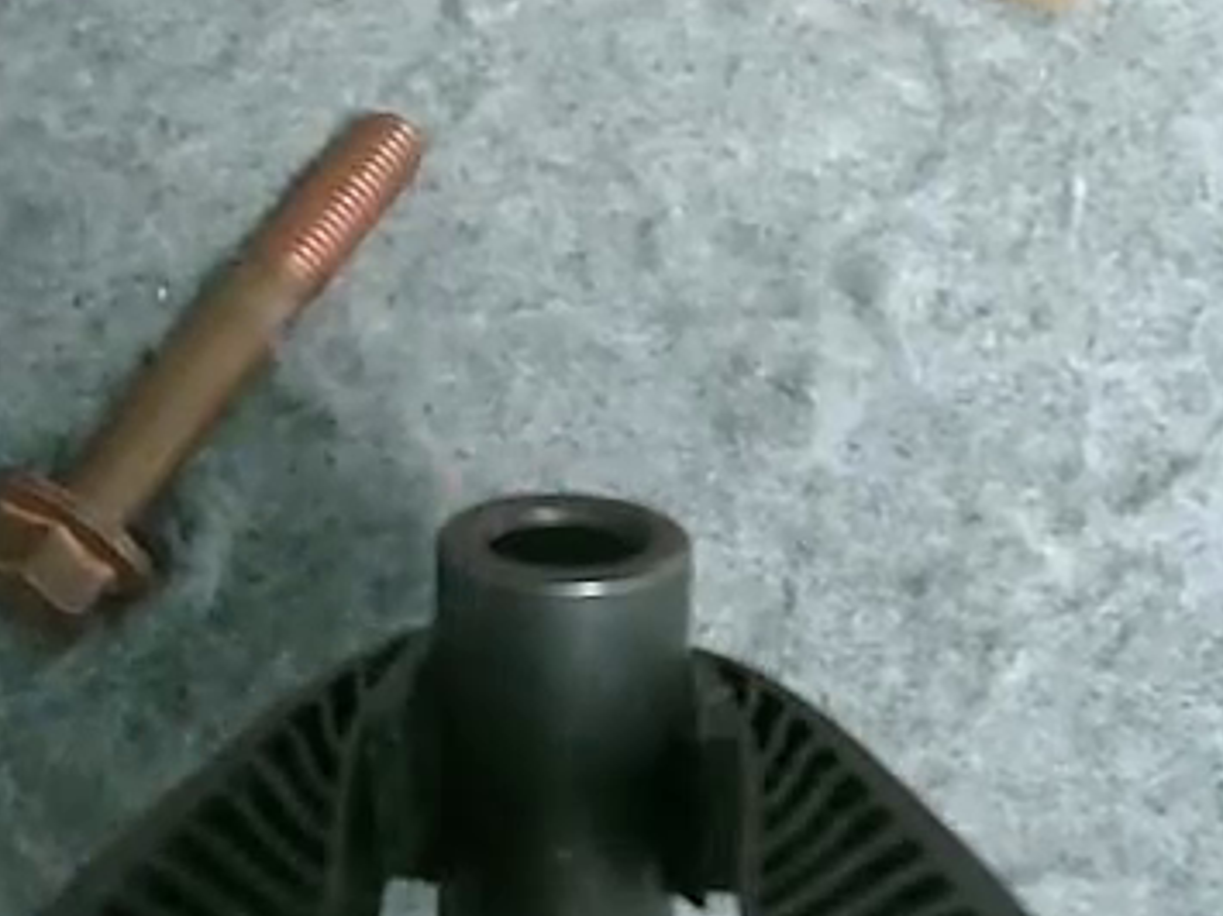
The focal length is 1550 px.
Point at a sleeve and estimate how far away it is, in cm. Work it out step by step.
Position in the image: (566, 597)
Edges: (413, 759), (685, 755)
Size in the image = √((685 - 413)² + (759 - 755)²) = 272 px
True size ≈ 2.1 cm
Distance from the camera = focal length · true size / size in the image = 1550 · 2.1 / 272 = 12.0 cm
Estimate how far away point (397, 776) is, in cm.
11.3
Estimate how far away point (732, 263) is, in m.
0.20
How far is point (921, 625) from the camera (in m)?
0.19
